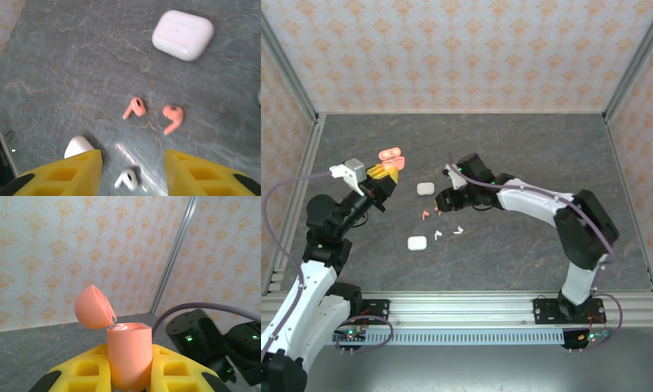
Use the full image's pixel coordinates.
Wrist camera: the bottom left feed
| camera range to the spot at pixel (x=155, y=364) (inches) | 2.6 |
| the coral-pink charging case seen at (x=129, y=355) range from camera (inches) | 2.6 |
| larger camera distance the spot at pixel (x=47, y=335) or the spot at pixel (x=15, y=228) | spot at pixel (x=47, y=335) |
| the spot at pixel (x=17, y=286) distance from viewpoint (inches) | 19.7 |
